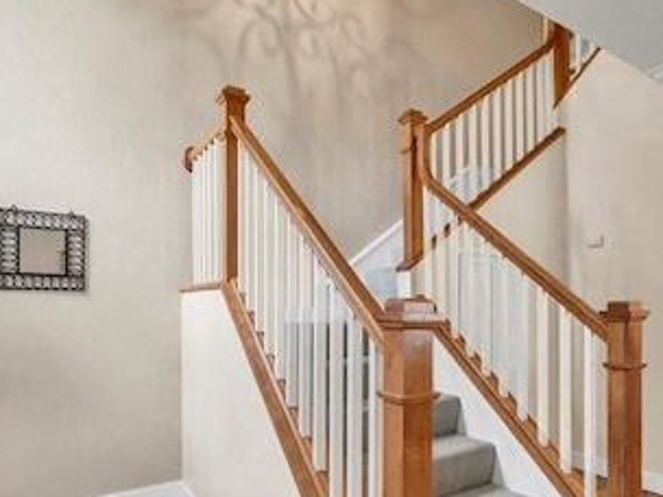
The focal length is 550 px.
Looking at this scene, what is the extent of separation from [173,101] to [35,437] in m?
2.08

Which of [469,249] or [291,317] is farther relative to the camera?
[469,249]

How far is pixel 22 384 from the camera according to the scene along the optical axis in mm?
3282

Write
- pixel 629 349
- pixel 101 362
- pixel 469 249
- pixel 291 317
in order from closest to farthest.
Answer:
pixel 629 349 < pixel 291 317 < pixel 469 249 < pixel 101 362

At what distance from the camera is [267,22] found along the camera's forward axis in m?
4.12

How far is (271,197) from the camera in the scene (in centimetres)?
245

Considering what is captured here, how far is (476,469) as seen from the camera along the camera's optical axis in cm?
236

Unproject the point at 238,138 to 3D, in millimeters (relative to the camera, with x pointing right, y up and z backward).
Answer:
(-404, 510, -2868)

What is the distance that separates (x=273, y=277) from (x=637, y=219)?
2.39 metres

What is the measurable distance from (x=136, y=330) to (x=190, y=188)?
93 cm

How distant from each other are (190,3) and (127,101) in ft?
2.58

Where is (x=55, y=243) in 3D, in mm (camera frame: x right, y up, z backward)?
(-1447, 0, -3409)

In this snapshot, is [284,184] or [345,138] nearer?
[284,184]

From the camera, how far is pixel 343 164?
14.2 ft

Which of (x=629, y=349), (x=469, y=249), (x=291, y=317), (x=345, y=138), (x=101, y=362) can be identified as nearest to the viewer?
(x=629, y=349)

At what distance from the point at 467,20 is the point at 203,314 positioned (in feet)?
12.2

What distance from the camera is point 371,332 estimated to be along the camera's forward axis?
4.91 ft

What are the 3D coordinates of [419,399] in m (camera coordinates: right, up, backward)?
(0.23, -0.39, -1.36)

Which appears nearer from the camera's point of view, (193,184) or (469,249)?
(469,249)

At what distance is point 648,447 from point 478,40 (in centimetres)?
388

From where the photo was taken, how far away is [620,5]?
257cm

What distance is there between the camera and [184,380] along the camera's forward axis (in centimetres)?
353

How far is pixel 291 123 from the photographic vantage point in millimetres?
4142
